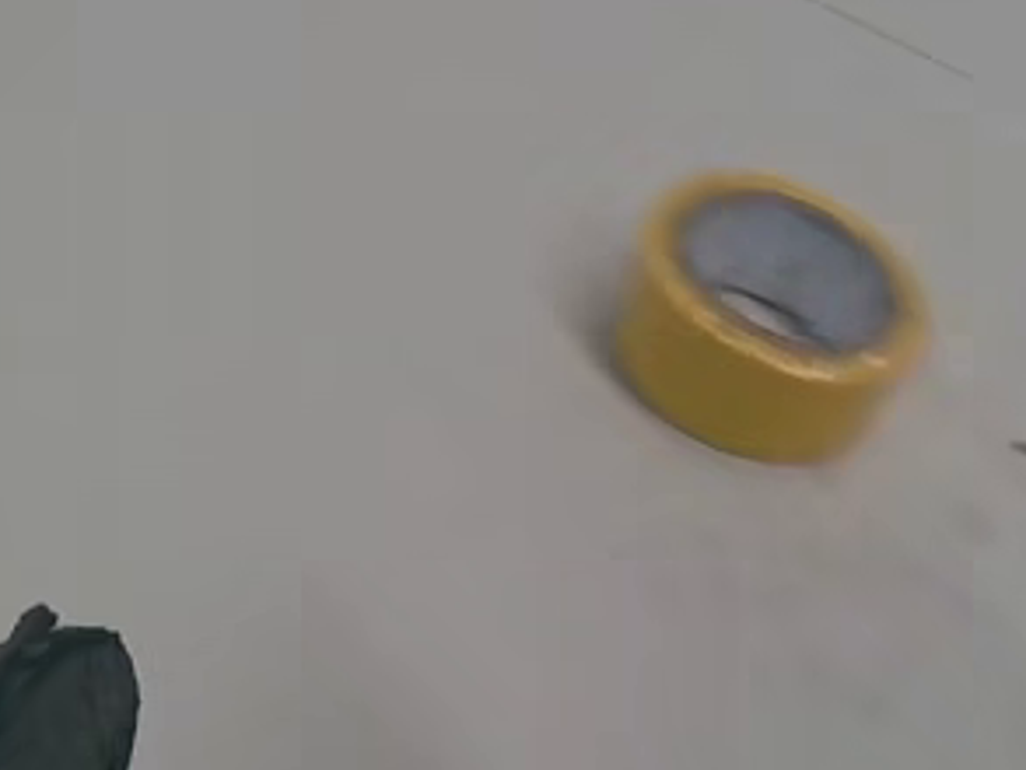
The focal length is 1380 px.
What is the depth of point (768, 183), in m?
0.218
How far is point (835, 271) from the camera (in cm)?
22.1
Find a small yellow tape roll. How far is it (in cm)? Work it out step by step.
Pixel: (772, 327)
Edges: (638, 256), (892, 383)
Apparent size = √((892 − 638)² + (383 − 256)²) = 284 px
Physical size ≈ 4.2 cm
Depth = focal length × physical size ÷ apparent size = 1380 × 4.2 ÷ 284 = 20.4 cm
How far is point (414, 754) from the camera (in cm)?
15.9
